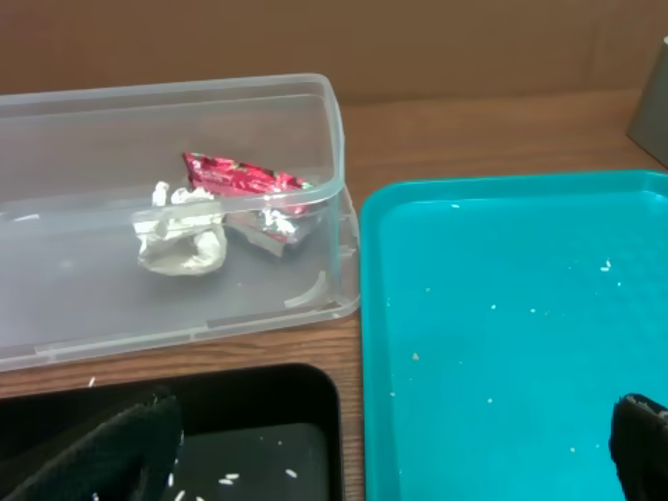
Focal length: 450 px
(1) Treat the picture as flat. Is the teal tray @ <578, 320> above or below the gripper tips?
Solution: Above
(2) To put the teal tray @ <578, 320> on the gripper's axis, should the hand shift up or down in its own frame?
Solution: Down
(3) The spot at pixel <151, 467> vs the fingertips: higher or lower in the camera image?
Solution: Lower
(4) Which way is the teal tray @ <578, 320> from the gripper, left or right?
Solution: Right
